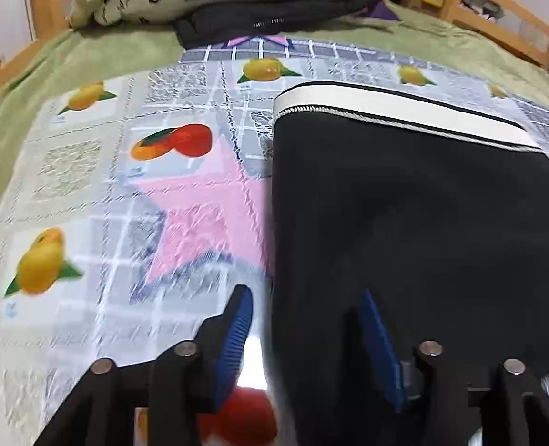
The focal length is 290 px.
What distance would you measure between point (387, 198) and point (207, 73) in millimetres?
299

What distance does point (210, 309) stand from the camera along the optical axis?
0.182m

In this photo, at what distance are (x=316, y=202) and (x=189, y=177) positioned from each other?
0.126 m

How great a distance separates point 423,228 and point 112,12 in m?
0.683

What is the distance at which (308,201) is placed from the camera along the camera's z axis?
177 mm

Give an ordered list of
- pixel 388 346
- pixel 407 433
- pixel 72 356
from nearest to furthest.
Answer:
pixel 388 346 → pixel 407 433 → pixel 72 356

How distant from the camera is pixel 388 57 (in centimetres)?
45.3

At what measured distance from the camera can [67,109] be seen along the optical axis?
11.60 inches

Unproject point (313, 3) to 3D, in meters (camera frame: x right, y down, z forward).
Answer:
(0.065, -0.437, 0.462)

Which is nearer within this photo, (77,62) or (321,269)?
(321,269)

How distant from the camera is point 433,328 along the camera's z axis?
5.44 inches

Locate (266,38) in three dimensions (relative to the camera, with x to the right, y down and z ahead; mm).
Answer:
(-23, -318, 438)

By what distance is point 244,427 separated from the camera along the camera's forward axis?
139mm

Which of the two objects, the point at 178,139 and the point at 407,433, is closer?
the point at 407,433

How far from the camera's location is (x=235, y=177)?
25.1 cm

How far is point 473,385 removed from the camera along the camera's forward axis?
0.058m

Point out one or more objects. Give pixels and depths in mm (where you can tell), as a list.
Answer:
- white striped band [403,109]
- glossy fruit-print sheet [74,183]: 235 mm
- wooden bed rail [493,6]: 1220 mm
- black pants [427,211]: 178 mm

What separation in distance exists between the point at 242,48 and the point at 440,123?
34.2cm
